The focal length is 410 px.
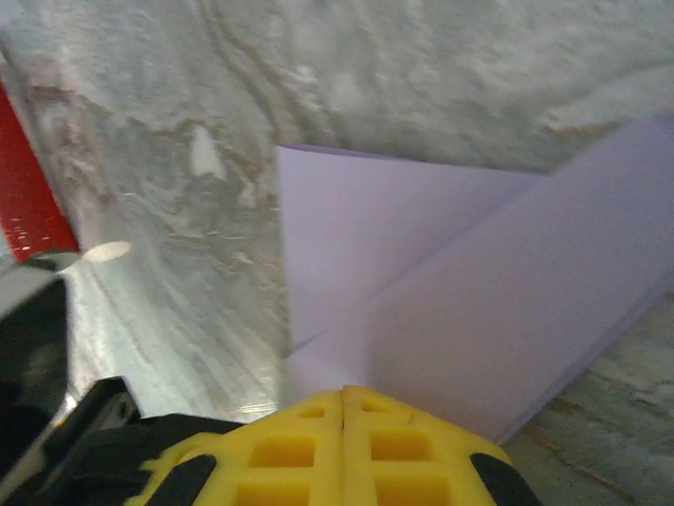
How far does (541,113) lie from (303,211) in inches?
2.42

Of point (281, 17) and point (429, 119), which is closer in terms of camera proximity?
point (429, 119)

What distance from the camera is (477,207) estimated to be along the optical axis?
0.073 metres

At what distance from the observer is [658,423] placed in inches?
2.42

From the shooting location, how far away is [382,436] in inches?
2.80

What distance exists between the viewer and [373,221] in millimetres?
91

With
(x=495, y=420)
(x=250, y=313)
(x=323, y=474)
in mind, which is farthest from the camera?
(x=250, y=313)

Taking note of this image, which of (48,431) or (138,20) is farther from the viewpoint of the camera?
(138,20)

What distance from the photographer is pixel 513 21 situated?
0.062 m

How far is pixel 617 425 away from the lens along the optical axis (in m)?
0.066

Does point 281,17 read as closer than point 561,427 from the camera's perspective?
No

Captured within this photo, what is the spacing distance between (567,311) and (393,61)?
0.055 m

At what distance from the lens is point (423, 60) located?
74 millimetres

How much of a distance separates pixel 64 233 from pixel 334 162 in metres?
0.290

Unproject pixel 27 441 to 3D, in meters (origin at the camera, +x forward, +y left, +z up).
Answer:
(0.106, 0.081, -0.049)

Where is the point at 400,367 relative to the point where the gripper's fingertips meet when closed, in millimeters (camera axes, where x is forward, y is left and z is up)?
(1, -13, 9)

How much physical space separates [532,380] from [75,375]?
57.6cm

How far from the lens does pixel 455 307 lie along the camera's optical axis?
0.262ft

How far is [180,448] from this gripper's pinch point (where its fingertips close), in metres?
0.058

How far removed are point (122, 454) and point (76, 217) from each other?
0.768 ft

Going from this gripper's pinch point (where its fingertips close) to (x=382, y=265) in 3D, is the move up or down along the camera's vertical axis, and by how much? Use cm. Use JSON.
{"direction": "up", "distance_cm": 3.3}

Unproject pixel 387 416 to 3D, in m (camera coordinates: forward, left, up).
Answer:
(0.076, -0.009, -0.030)

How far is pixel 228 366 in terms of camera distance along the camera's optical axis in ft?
0.552

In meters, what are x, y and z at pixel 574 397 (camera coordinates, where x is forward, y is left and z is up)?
(0.070, -0.040, -0.025)

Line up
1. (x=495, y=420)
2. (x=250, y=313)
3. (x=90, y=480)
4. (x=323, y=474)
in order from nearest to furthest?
1. (x=323, y=474)
2. (x=495, y=420)
3. (x=90, y=480)
4. (x=250, y=313)

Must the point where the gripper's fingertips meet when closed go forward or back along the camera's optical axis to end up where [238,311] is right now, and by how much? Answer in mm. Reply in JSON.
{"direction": "forward", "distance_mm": 56}
